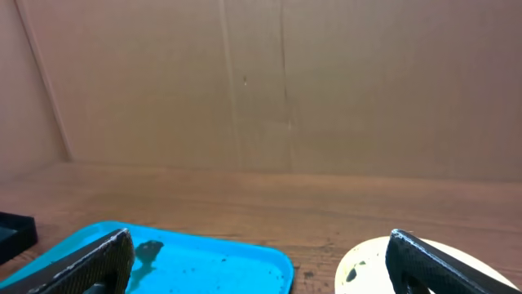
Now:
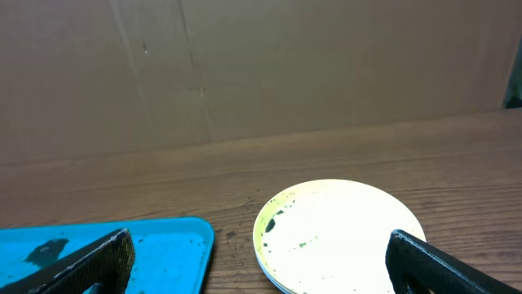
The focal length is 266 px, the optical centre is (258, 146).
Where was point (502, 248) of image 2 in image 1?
out of view
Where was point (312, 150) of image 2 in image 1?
[398, 200]
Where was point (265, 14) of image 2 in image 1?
[364, 58]
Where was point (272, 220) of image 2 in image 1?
[353, 269]
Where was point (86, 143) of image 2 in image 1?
[181, 156]
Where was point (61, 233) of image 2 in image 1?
[159, 236]
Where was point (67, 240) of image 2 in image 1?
[162, 244]
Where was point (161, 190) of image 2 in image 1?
[243, 214]
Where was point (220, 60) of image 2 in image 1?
[312, 98]
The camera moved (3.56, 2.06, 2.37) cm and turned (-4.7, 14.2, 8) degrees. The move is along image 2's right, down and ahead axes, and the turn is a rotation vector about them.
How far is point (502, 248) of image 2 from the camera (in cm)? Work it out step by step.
In image 1: out of view, so can't triangulate
Depth ≈ 28.0 cm
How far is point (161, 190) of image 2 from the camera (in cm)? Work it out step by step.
In image 1: (243, 214)
Lens distortion: small
Corrected for the turn = (243, 214) rotated by (4.7, -14.2, -8) degrees = (184, 200)
Shift in x = 184 - 161 = 23 px
Pixels from centre = 184 - 258 = -74 px
Depth = (focal length * move right - pixels from centre * move ahead) / shift = (266 * 3.56 - (-74) * 2.37) / 23 = (946.96 - (-175.38)) / 23 = 1122.34 / 23 = 48.8 cm
